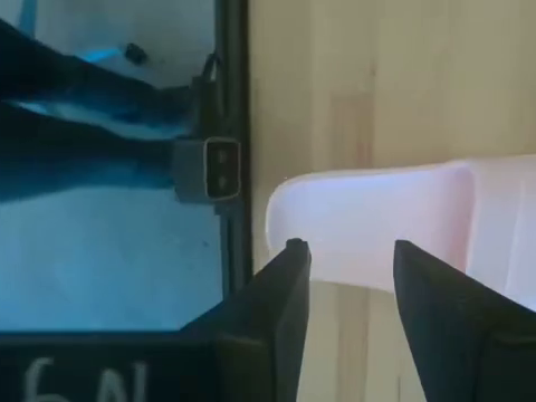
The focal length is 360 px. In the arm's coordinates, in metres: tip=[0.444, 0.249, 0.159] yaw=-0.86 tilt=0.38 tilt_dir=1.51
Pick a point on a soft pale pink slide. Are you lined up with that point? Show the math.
Soft pale pink slide: at (469, 228)
Spot straight below the gripper: (394, 206)
Error right in the picture ≈ 0.051 m
Error up in the picture ≈ -0.013 m
Picture right, in the arm's axes = (cos(yaw), sin(yaw)) = (cos(-0.86), sin(-0.86)) = (0.652, -0.758)
Picture up, in the arm's axes = (-sin(yaw), cos(yaw)) = (0.758, 0.652)
Move = error right * picture right + error up * picture up = 0.051 * (0.652, -0.758) + (-0.013) * (0.758, 0.652) = (0.023, -0.047) m
Target = tip + move = (0.444, 0.249) + (0.023, -0.047) = (0.467, 0.202) m
Length of the move = sqrt(0.023^2 + (-0.047)^2) = 0.052 m
Lined up (within 0.02 m)? 0.052 >= 0.02, so no
